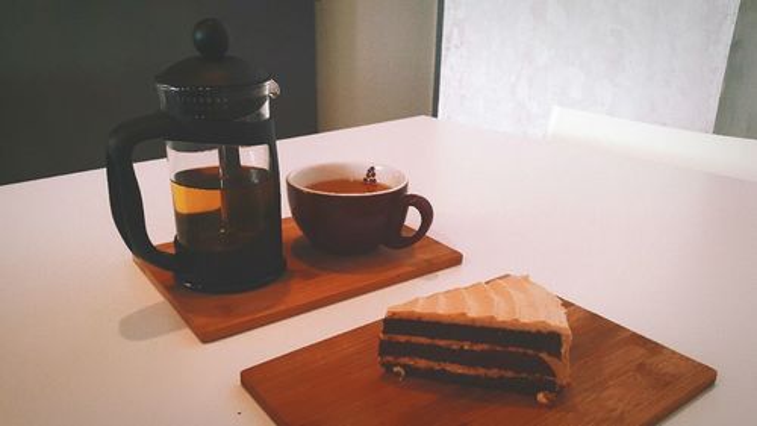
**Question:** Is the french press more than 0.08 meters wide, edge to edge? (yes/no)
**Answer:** yes

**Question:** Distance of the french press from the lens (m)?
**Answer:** roughly 0.683 meters

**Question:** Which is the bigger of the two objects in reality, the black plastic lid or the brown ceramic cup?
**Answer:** the brown ceramic cup

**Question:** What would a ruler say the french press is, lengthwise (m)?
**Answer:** roughly 0.193 meters

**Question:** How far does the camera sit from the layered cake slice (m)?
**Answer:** roughly 0.580 meters

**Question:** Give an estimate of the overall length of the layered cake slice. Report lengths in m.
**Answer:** roughly 0.117 meters

